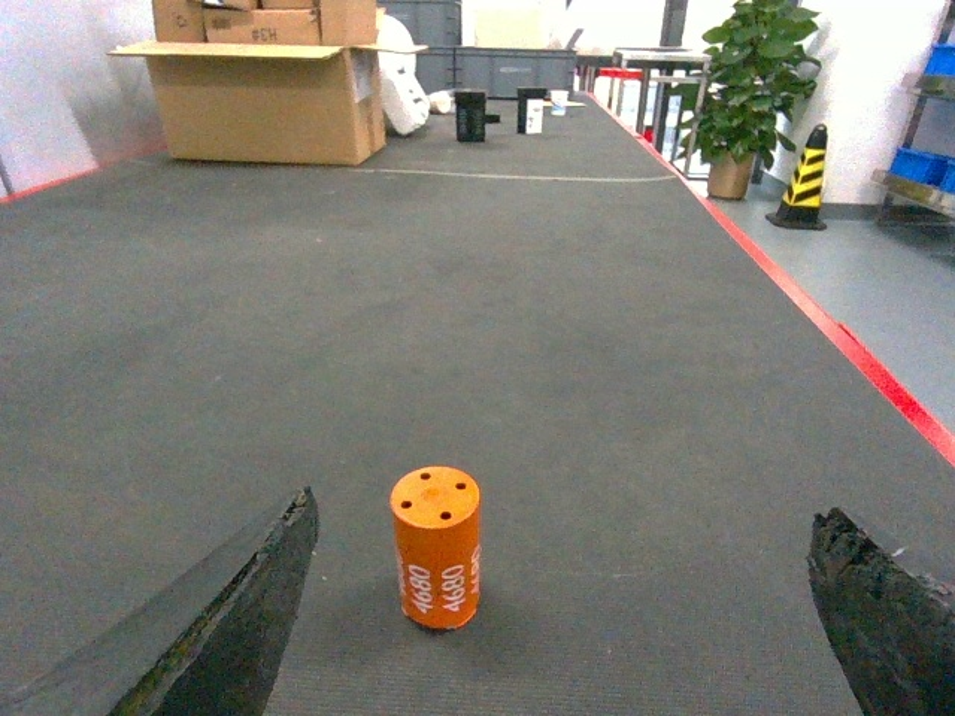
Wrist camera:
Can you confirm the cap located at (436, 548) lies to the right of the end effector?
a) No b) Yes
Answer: a)
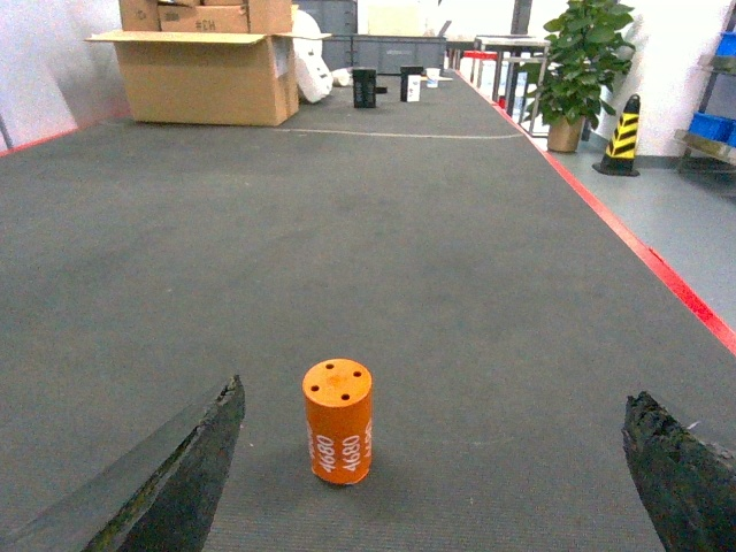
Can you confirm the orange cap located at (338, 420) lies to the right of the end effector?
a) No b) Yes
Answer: a)
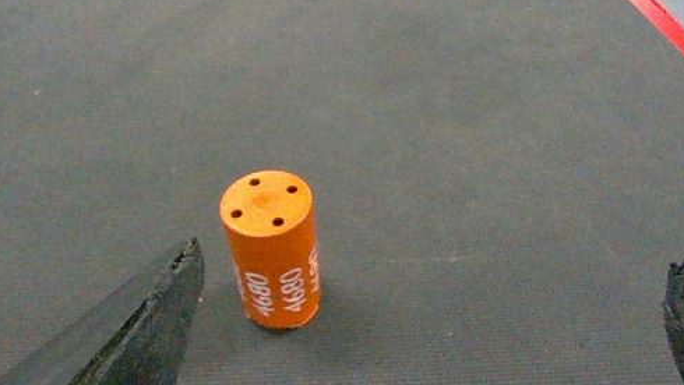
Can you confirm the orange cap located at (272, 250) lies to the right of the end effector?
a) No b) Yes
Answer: a)
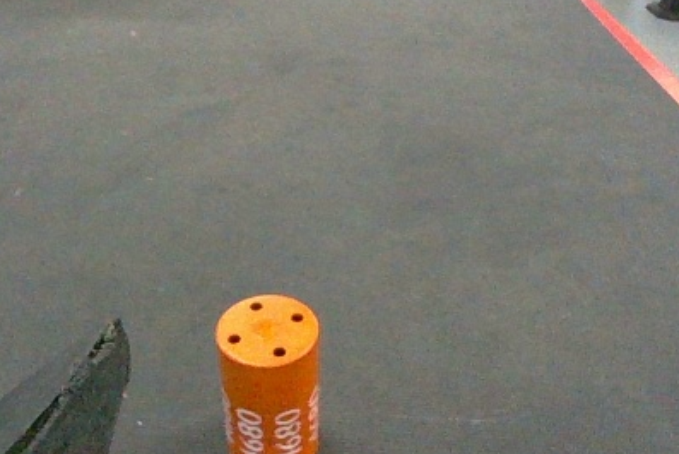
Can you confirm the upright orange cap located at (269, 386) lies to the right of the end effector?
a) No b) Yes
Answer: a)
